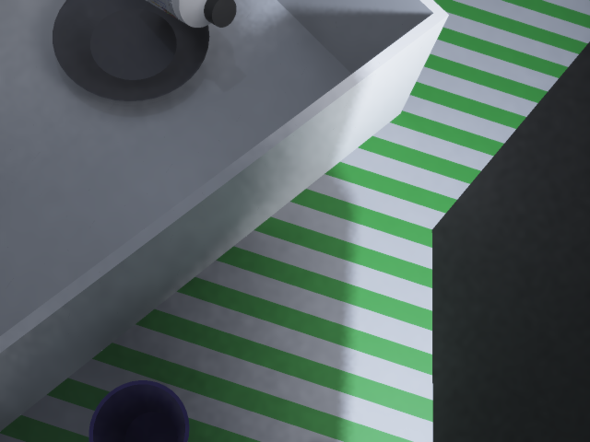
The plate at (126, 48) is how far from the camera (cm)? 73.7 centimetres
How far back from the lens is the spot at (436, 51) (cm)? 78.6 centimetres
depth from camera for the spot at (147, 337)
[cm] 63.8 centimetres
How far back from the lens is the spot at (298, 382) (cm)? 63.7 centimetres
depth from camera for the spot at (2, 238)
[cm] 65.4 centimetres
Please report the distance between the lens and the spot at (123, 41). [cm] 74.0 centimetres
